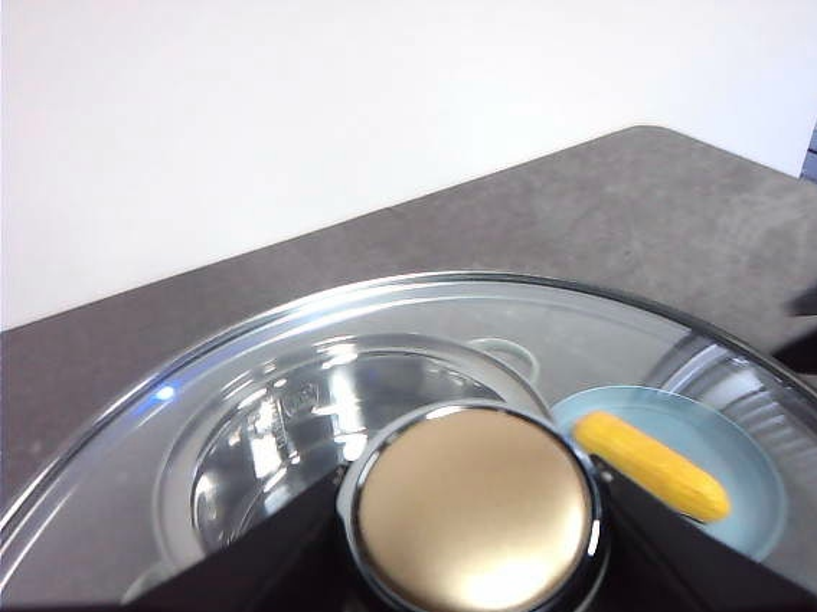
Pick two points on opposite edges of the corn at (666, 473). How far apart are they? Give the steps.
Physical size ≈ 13.6 cm
Opposite edges: (580, 417), (727, 514)
Size in the image = √((727 − 580)² + (514 − 417)²) = 176 px
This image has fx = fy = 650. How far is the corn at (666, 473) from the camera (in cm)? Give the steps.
Distance from the camera = focal length × physical size / size in the image = 650 × 13.6 / 176 = 50.2 cm
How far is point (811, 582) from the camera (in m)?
0.469
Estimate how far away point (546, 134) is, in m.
1.052
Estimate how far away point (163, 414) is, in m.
0.256
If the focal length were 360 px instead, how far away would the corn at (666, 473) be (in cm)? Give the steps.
Distance from the camera = focal length × physical size / size in the image = 360 × 13.6 / 176 = 27.8 cm
